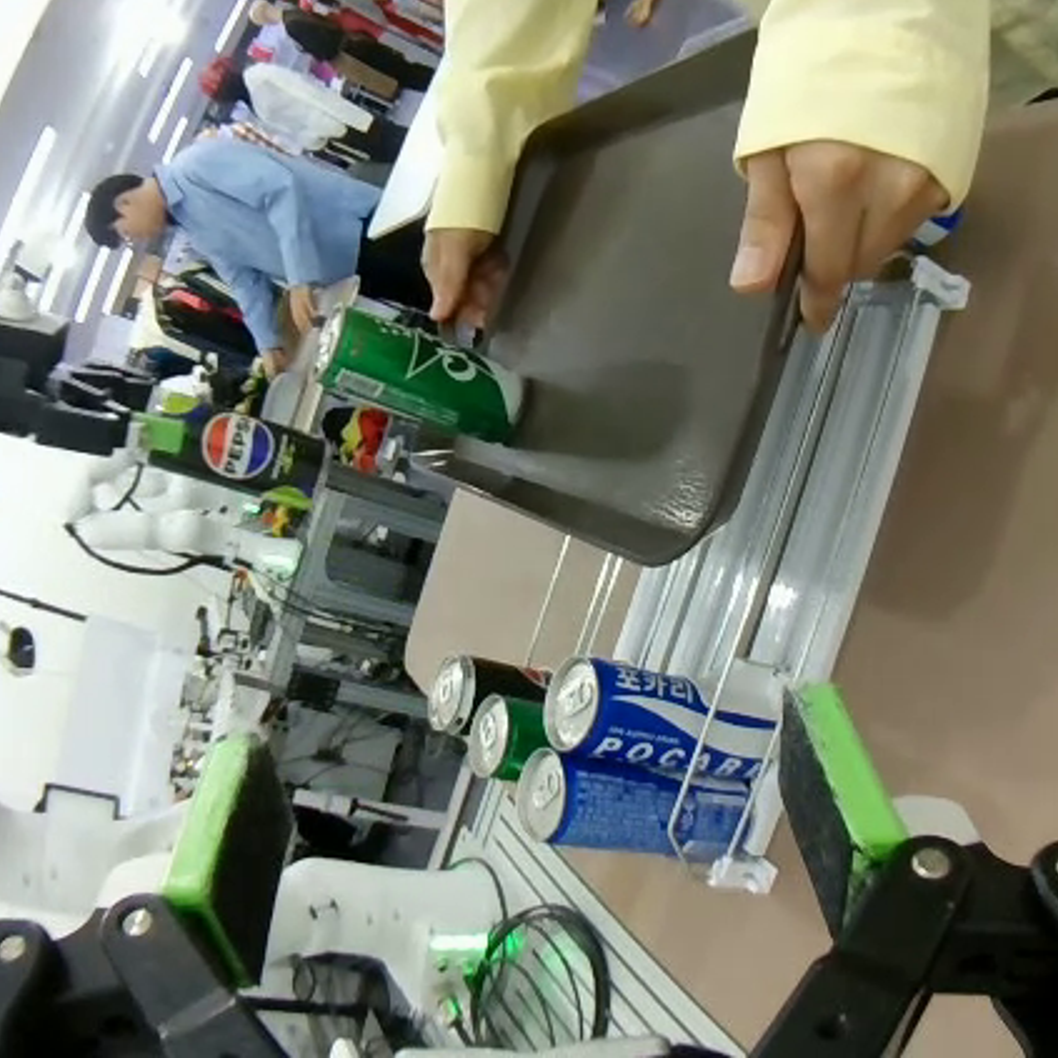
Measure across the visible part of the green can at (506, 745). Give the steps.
Actual span ~ 5.0 cm
Endpoints: (500, 780), (515, 701)
Apparent span = sqrt((515 - 500)**2 + (780 - 701)**2) = 80 px
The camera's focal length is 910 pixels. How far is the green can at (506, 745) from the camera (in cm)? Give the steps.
Distance from the camera = focal length * actual span / apparent span = 910 * 5.0 / 80 = 56.9 cm
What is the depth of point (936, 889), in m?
0.089
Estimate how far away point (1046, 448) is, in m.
0.432
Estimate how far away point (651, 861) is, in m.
0.601
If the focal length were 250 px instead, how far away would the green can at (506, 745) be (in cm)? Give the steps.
Distance from the camera = focal length * actual span / apparent span = 250 * 5.0 / 80 = 15.6 cm
